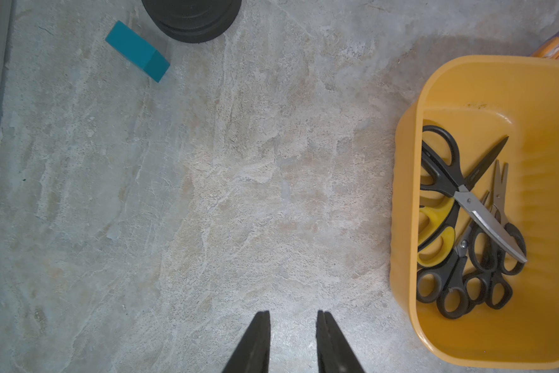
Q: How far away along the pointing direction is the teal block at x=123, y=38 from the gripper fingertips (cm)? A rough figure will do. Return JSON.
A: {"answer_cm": 20}
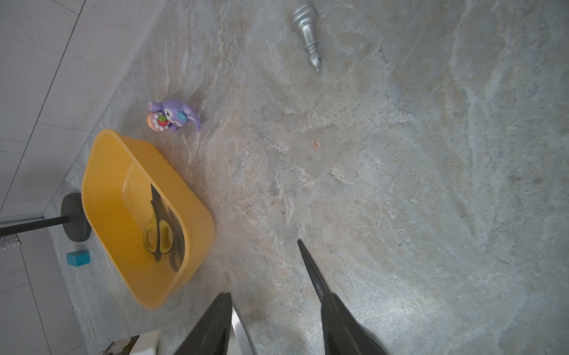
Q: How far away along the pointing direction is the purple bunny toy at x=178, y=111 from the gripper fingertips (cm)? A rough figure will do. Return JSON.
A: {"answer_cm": 23}
